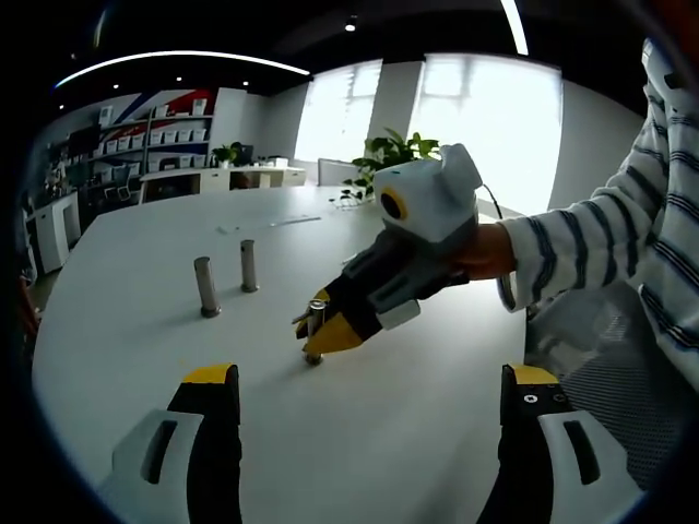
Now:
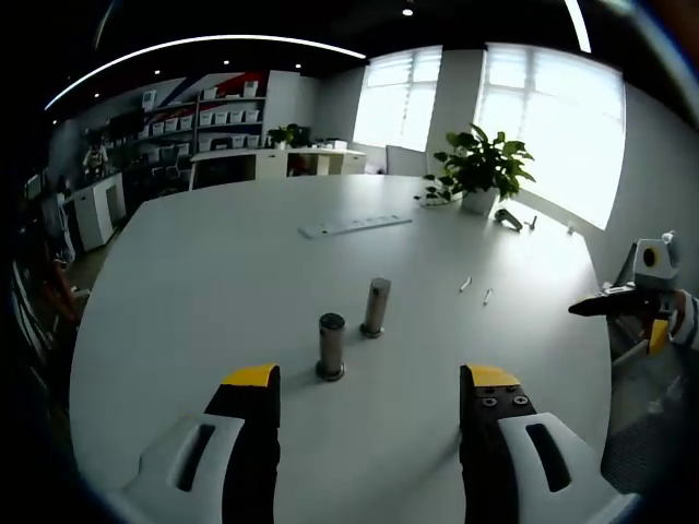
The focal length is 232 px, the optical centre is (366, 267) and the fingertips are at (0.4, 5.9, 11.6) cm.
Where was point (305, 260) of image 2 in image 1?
[222, 256]
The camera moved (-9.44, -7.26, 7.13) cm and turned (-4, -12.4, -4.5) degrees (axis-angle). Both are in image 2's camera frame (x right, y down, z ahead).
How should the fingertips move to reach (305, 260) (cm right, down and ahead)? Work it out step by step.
Match in image 1: (222, 256)
Lens distortion: too large to triangulate
Depth by eye ~ 34.8 cm
Right of the camera ~ -9.4 cm
Down from the camera ~ -1.0 cm
From the fingertips = (right, down, depth) - fingertips = (-9.4, -1.0, 34.8) - (0.4, 5.9, 11.6) = (-9.8, -6.9, 23.2) cm
Would the fingertips close on that exact spot? no
